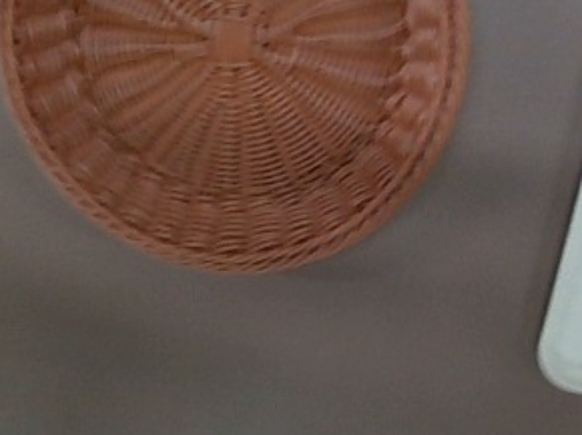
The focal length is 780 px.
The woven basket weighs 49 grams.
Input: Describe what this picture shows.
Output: A round, orange-brown woven basket sits on a plain grey surface, with the rounded corner of a pale object partly visible at the right edge.
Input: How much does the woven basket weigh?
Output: The woven basket weighs 49 grams.
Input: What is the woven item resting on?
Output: A plain grey surface.
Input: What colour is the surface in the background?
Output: The surface is grey.
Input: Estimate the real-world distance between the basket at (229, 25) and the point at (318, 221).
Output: about 142 millimetres
